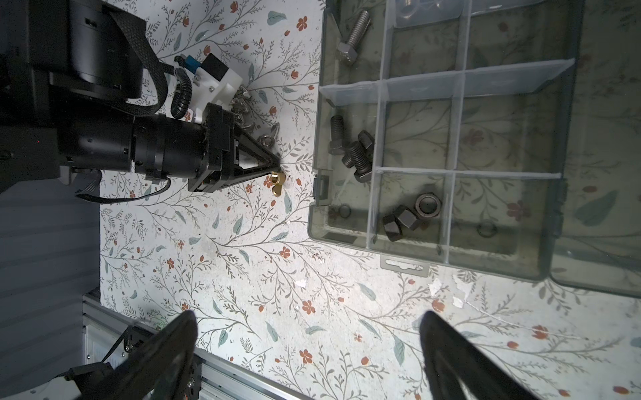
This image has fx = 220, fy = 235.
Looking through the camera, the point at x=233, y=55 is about thirteen inches away.
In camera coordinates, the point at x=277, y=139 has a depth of twelve inches.
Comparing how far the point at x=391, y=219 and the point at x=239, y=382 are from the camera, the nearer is the point at x=391, y=219.
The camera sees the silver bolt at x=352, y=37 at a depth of ten inches.
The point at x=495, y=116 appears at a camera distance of eight inches.
